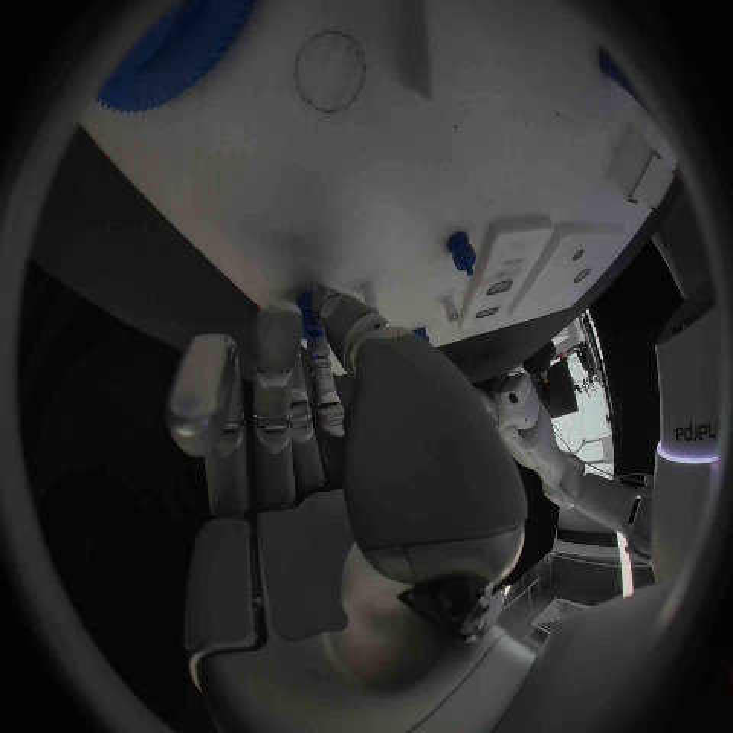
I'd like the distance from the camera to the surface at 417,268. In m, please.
0.129 m
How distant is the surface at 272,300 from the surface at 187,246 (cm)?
6.1 cm
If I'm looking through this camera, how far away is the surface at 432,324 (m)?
0.203 m
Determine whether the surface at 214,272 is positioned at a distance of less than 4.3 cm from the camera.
No
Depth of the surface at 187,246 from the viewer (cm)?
7.7 cm
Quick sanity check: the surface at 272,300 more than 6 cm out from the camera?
Yes
